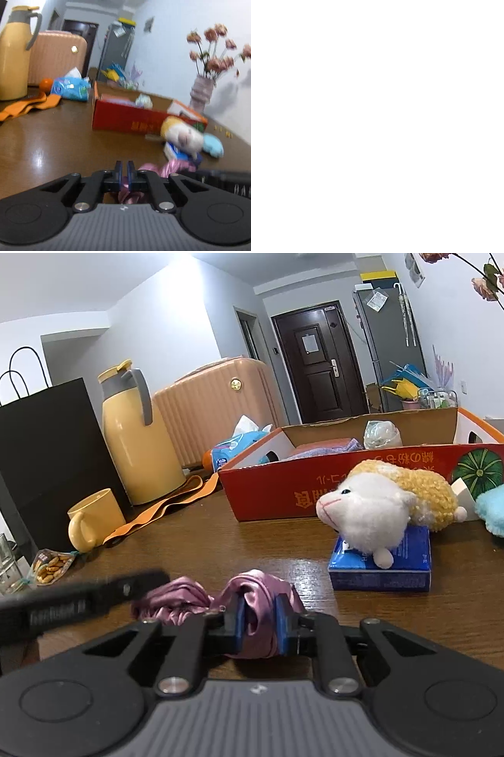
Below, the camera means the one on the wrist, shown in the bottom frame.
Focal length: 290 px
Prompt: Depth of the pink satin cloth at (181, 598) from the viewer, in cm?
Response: 14.8 centimetres

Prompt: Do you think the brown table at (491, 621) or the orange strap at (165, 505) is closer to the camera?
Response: the brown table

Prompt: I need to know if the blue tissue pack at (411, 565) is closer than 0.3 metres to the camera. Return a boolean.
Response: true

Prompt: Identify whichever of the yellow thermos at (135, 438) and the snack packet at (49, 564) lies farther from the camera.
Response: the yellow thermos

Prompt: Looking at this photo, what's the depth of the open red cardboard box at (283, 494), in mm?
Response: 314 millimetres

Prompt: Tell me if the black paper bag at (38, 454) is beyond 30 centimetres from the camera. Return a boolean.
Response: true

